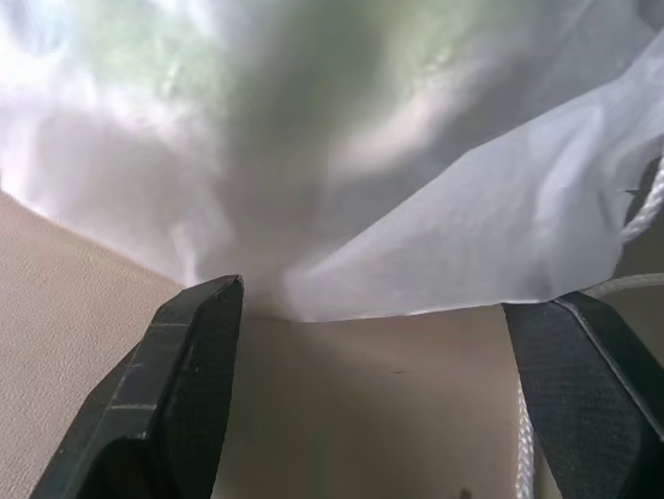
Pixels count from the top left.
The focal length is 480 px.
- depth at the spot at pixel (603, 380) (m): 0.066
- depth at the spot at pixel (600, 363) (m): 0.067
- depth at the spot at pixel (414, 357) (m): 0.102
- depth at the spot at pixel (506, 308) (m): 0.091
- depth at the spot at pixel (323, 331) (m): 0.101
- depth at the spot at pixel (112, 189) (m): 0.091
